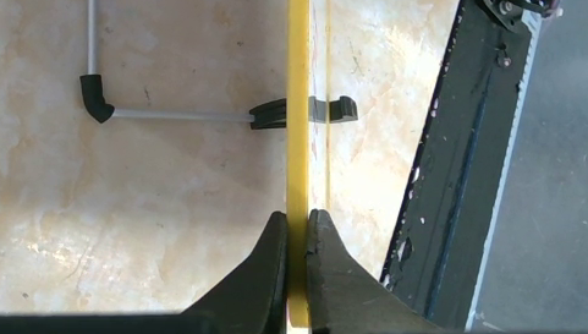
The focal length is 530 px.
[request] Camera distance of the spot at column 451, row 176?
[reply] 478 millimetres
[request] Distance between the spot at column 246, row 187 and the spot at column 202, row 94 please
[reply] 66 millimetres
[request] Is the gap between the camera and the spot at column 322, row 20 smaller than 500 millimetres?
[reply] Yes
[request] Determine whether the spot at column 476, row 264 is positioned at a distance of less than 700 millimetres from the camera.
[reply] Yes
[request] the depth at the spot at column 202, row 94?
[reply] 323 millimetres
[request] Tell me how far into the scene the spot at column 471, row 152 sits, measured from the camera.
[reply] 494 millimetres
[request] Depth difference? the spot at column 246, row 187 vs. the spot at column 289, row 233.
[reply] 216 millimetres
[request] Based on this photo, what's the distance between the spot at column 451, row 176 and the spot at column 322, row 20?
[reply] 193 millimetres
